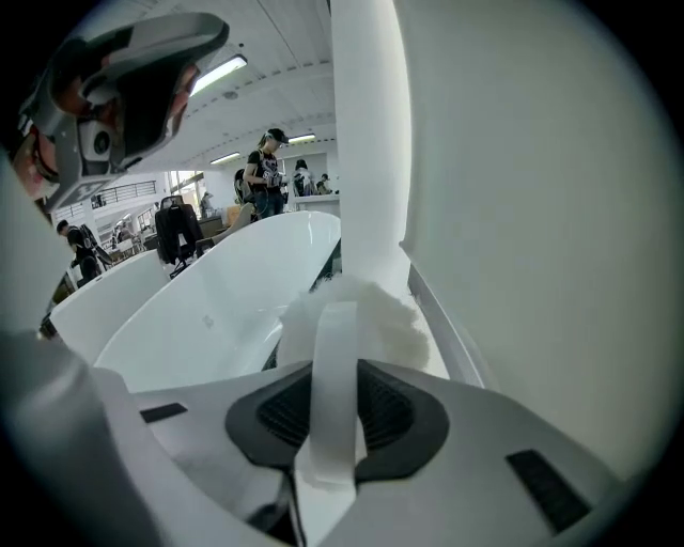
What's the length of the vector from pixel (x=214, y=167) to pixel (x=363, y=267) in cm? 773.4 centimetres
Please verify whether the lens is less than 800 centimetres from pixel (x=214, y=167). yes
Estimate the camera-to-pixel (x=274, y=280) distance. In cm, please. 87.1 centimetres
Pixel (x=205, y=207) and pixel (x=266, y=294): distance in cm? 696.7 centimetres
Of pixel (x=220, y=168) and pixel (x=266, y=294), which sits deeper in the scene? pixel (x=220, y=168)
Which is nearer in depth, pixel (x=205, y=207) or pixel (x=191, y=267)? pixel (x=191, y=267)
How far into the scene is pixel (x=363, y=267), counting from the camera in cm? 45.4 centimetres
